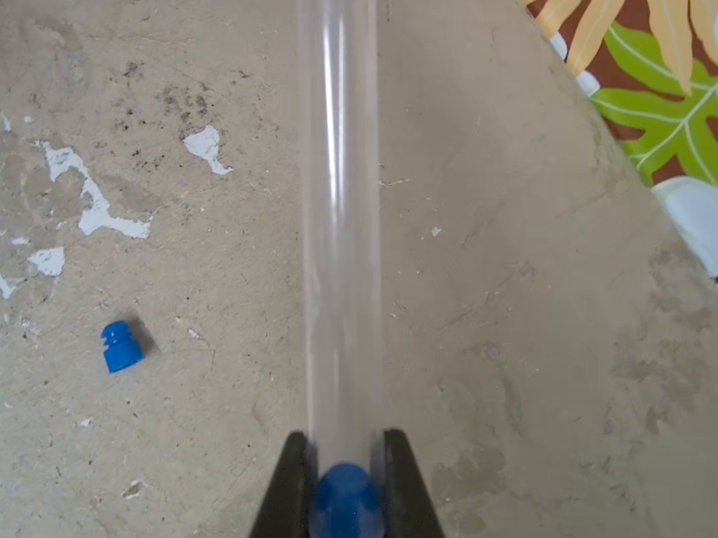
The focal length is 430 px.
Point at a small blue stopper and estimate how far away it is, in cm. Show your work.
Location: (125, 353)
Edge pixels: (110, 324), (128, 367)
Span in the image = √((128 - 110)² + (367 - 324)²) = 47 px
Actual span ≈ 2.1 cm
Depth = focal length × actual span / span in the image = 430 × 2.1 / 47 = 19.2 cm
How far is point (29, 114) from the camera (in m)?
0.23
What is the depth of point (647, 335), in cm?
36.9
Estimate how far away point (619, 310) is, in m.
0.36
